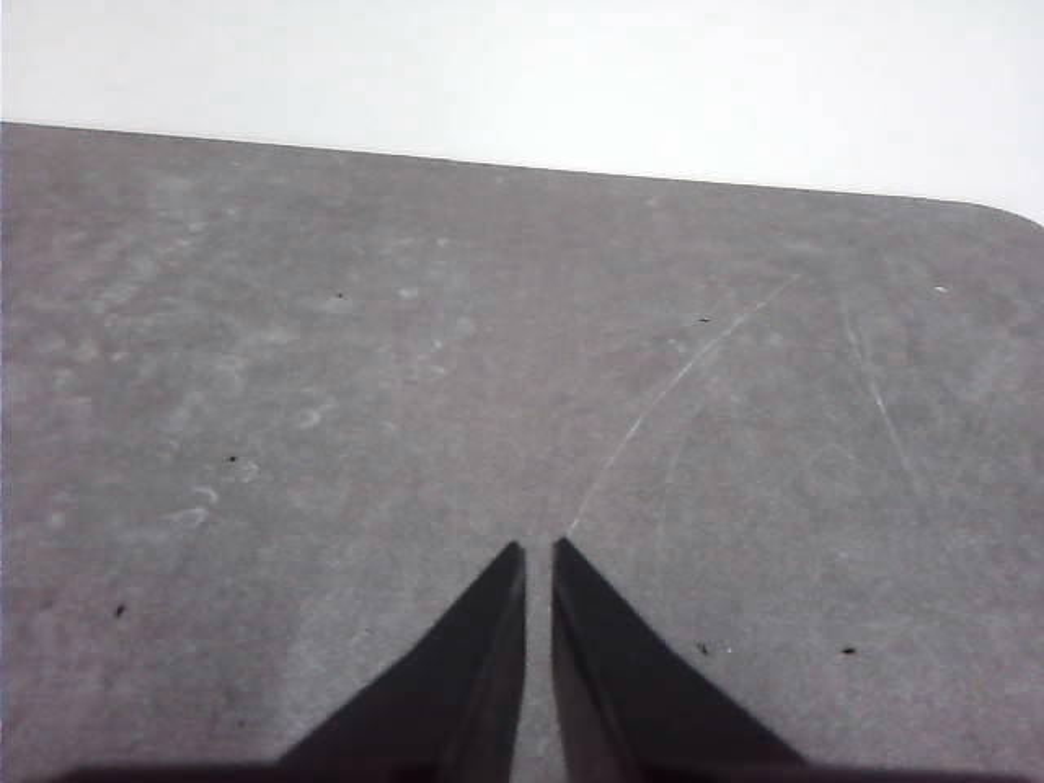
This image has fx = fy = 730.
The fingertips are 11.8 cm off the table.
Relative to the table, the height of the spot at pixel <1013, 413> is 0.0 cm.
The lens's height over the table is 21.1 cm.
